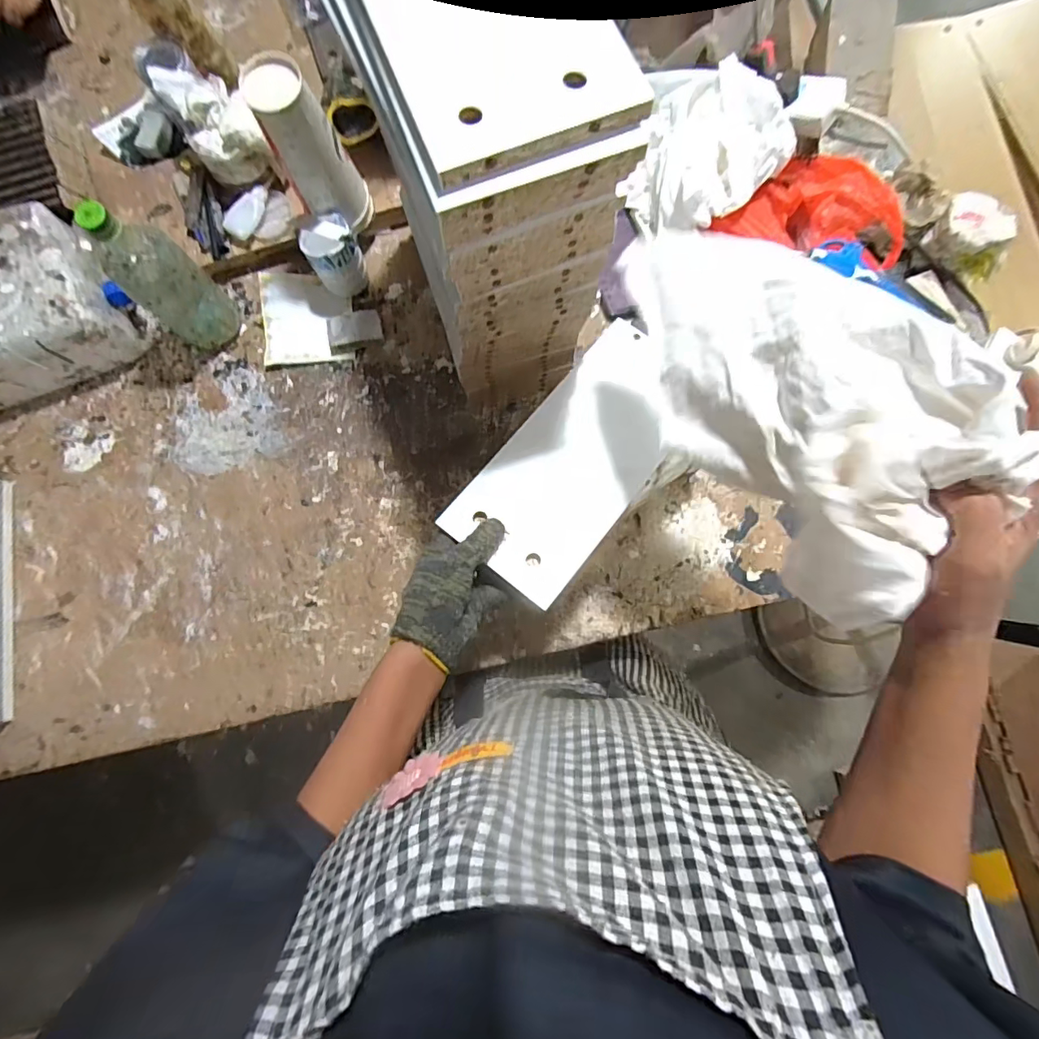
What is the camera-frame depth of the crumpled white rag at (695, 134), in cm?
62.2
